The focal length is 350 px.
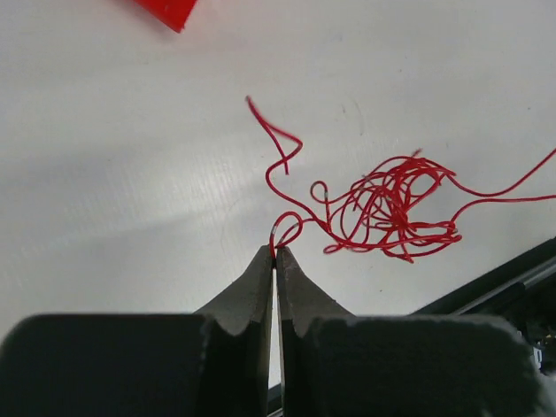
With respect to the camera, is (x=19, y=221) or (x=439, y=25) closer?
(x=19, y=221)

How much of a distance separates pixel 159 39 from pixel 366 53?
200mm

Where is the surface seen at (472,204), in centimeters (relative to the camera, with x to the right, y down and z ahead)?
(23.3, -0.4, 41.4)

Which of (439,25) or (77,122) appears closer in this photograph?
(77,122)

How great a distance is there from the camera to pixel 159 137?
0.281m

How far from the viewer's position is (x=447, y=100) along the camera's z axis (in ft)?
1.296

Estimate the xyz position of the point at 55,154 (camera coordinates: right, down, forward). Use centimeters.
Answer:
(-16.4, -4.0, 25.4)

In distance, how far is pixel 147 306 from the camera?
281mm

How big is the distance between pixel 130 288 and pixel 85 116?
5.38 inches

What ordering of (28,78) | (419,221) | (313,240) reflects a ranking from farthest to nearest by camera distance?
(419,221) > (313,240) > (28,78)

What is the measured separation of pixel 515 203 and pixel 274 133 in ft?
1.113

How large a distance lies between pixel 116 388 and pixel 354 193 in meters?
0.336

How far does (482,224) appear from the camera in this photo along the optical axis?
42.2 centimetres

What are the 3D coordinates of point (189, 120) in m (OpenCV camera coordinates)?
(-0.074, -0.073, 0.289)

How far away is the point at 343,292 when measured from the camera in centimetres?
35.0

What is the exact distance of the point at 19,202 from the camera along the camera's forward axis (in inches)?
9.71

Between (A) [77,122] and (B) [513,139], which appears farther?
(B) [513,139]

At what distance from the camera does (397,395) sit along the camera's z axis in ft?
0.095

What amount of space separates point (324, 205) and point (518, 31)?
0.354 m

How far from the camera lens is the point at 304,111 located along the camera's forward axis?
0.329 m

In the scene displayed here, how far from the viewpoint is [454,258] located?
0.406 metres

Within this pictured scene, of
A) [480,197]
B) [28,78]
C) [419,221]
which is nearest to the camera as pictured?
[28,78]

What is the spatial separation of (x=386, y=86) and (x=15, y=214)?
349 mm
